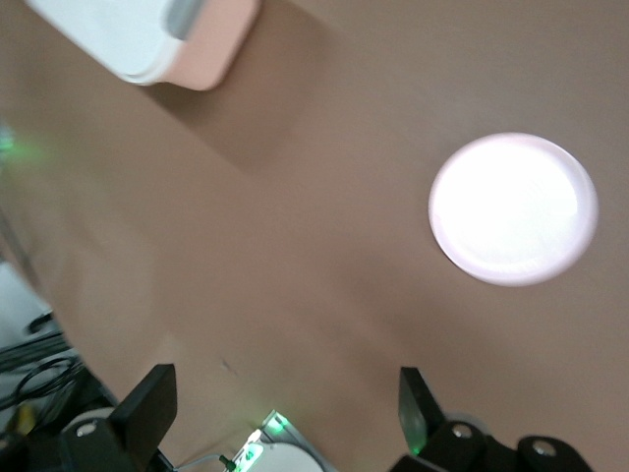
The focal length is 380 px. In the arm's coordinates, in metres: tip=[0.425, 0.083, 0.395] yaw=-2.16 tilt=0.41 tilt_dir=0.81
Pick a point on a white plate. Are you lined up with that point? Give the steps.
White plate: pixel (514, 206)
Spot straight below the gripper: (420, 265)
Gap right in the image ~ 0.118 m
Gap up in the image ~ 0.079 m
Image right, in the arm's axes = (cos(yaw), sin(yaw)) = (cos(-2.16), sin(-2.16)) = (-0.556, -0.831)
Image up, in the arm's axes = (-sin(yaw), cos(yaw)) = (0.831, -0.556)
Move = gap right * image right + gap up * image up = 0.118 * (-0.556, -0.831) + 0.079 * (0.831, -0.556) = (0.000, -0.142) m
New position = tip + move = (0.425, 0.083) + (0.000, -0.142) = (0.425, -0.059) m
Distance to move = sqrt(0.000**2 + (-0.142)**2) = 0.142 m
Lined up (within 0.02 m)? 0.142 >= 0.02, so no
